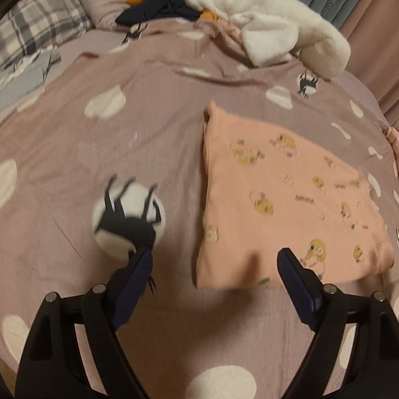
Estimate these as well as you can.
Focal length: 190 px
Taking the spot at pixel (210,279) as the reference, how far behind it is the peach garment at pixel (290,196) in depth? No need to be exact.
=> Compared with the spot at pixel (210,279), the peach garment at pixel (290,196) is farther from the lens by 5 cm.
Taking the spot at pixel (66,251) as the reference, how far behind it is the spot at pixel (352,87) in depth? No need to be exact.
=> Compared with the spot at pixel (66,251), the spot at pixel (352,87) is farther from the lens by 44 cm.
Taking the mauve polka-dot bedspread at pixel (93,153) as the reference, how far behind it is the spot at pixel (290,97) in depth? No need to be exact.
=> Compared with the mauve polka-dot bedspread at pixel (93,153), the spot at pixel (290,97) is farther from the lens by 16 cm.
Taking the spot at pixel (130,112) as the reference, how far behind it is the spot at pixel (289,84) in depth? No need to be exact.
=> Compared with the spot at pixel (130,112), the spot at pixel (289,84) is farther from the lens by 16 cm.
Camera-to-spot at pixel (285,69) range? No need to be exact.
=> The spot at pixel (285,69) lies at roughly 36 cm from the camera.
Estimate how far the spot at pixel (290,97) lies from the spot at pixel (289,84) in the physical scene. No need to be exact.
=> A string stretched from the spot at pixel (289,84) to the spot at pixel (290,97) would measure 8 cm.
